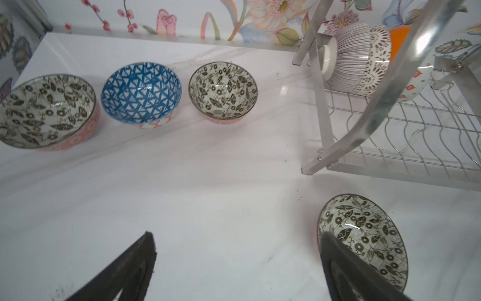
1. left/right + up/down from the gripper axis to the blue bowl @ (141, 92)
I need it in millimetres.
172 mm left and 31 mm up.
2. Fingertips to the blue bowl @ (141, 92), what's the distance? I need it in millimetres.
Around 311 mm.
